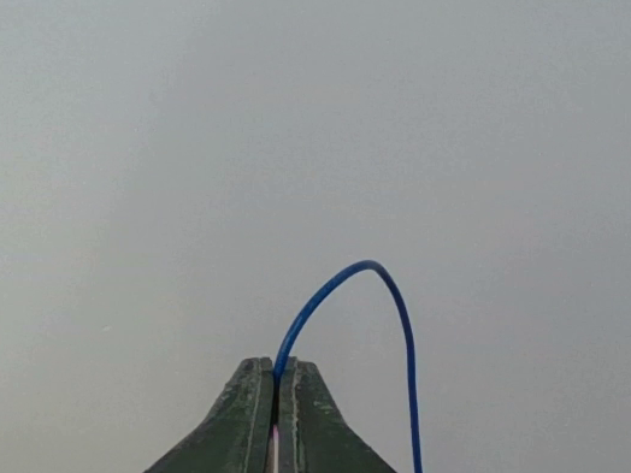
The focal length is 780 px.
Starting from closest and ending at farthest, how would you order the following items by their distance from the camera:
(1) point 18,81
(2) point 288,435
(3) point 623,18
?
(2) point 288,435 < (1) point 18,81 < (3) point 623,18

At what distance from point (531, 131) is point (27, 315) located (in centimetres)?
21.8

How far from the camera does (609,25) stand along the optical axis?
0.302 meters

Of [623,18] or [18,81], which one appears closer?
[18,81]

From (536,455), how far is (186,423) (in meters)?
0.171

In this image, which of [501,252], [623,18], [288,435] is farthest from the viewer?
[501,252]

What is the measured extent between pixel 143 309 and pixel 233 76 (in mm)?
104

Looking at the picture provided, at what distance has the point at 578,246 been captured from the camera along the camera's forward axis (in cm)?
33.6

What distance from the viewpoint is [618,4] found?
0.299 m

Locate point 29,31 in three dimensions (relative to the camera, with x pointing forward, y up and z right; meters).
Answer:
(0.275, 0.072, -0.102)

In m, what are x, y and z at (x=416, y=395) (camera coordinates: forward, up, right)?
(0.356, -0.073, 0.046)

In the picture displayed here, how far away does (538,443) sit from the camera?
37.6 centimetres

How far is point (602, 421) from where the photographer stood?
0.375 m

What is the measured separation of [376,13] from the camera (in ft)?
0.947

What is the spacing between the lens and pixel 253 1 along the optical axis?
28.1cm

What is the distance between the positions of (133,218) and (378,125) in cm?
10.3

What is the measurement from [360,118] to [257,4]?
0.057 m

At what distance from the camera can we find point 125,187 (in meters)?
0.300

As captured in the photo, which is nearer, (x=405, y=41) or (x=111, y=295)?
(x=405, y=41)

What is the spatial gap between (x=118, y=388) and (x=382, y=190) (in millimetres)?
143

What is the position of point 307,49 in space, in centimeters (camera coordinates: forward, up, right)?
(29.0, 6.8, -0.3)

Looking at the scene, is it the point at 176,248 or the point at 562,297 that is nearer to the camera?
the point at 176,248

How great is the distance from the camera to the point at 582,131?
31.6 centimetres
